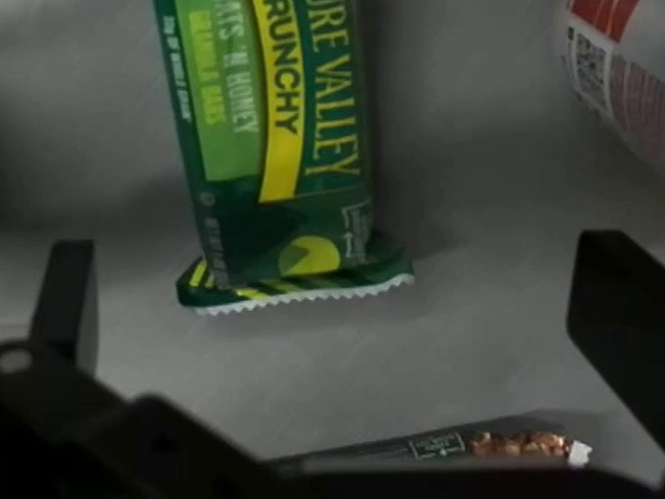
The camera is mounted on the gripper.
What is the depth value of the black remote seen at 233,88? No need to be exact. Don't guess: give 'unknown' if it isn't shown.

unknown

Of the granola bar seen at 269,60 and the spot at pixel 458,52, which is a longer way from the camera? Don't guess: give 'unknown' if it isn't shown.

The spot at pixel 458,52 lies farther out.

Please estimate how far the spot at pixel 292,101 lies from the spot at pixel 452,199. No need to be exact.

That's roughly 0.06 m.

